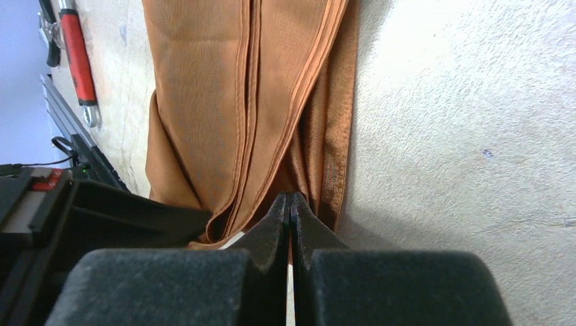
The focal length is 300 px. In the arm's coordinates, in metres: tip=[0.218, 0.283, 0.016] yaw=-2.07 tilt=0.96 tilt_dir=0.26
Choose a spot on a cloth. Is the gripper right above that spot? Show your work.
Cloth: at (255, 57)
Spot straight below the gripper: (299, 194)
Offset right in the picture ~ -0.025 m
Offset up in the picture ~ 0.068 m
Picture right, in the arm's axes = (cos(yaw), sin(yaw)) = (cos(-2.07), sin(-2.07)) = (-0.479, -0.878)
Picture up, in the arm's axes = (-sin(yaw), cos(yaw)) = (0.878, -0.479)
Move = offset right * picture right + offset up * picture up = -0.025 * (-0.479, -0.878) + 0.068 * (0.878, -0.479) = (0.072, -0.011) m
Target = tip + move = (0.218, 0.283) + (0.072, -0.011) = (0.290, 0.272) m
Distance to move = sqrt(0.072**2 + (-0.011)**2) = 0.073 m
Lined up (within 0.02 m)? 0.073 >= 0.02, so no
